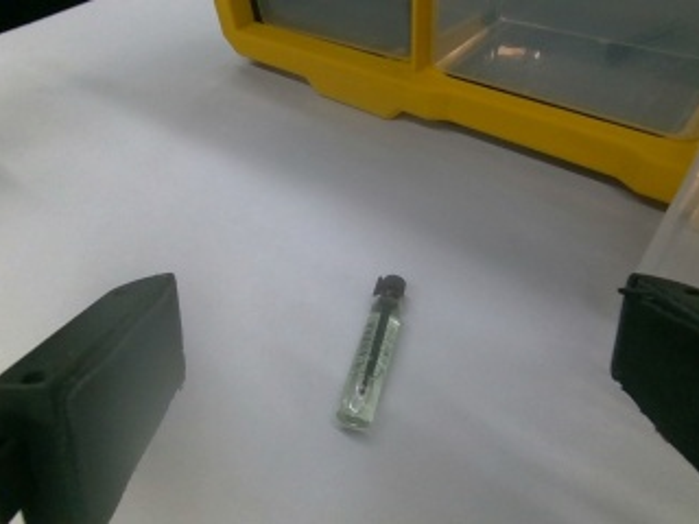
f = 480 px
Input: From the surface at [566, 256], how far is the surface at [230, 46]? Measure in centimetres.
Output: ~26.1 centimetres
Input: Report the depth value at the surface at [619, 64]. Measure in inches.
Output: ~6.7 inches
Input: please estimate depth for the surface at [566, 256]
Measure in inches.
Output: ~6.7 inches
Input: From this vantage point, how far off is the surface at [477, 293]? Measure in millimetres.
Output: ~163 millimetres
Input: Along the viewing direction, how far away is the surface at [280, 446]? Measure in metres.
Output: ~0.134 metres
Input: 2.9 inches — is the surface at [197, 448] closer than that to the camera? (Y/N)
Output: N
